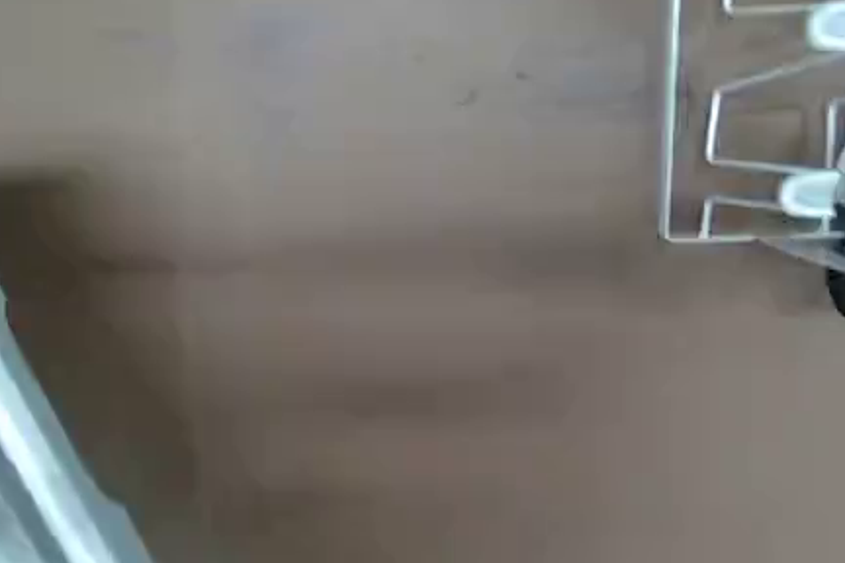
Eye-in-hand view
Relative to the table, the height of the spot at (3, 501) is 24.1 cm.
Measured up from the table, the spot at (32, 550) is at 24.2 cm.
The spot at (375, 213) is 0.0 cm above the table.
